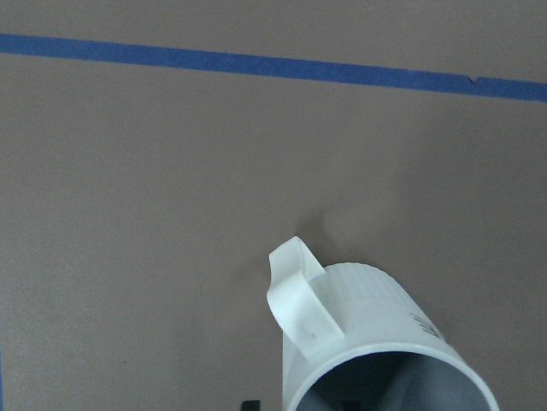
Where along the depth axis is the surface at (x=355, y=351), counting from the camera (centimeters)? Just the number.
15.7
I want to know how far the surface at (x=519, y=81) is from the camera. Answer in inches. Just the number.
8.5
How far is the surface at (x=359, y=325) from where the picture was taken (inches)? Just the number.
6.8
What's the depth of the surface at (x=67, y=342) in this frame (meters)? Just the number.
0.245
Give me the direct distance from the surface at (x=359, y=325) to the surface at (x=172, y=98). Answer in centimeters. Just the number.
15.0
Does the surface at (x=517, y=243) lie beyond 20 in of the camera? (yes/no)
No.
